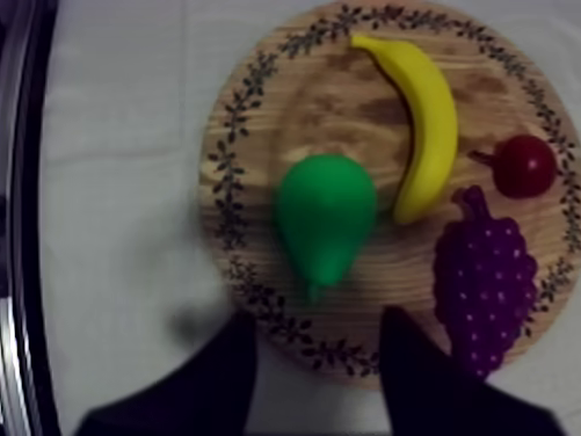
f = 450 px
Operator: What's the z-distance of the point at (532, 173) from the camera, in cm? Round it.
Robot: 28 cm
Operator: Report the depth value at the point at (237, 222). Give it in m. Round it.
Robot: 0.30 m
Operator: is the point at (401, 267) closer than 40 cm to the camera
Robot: yes
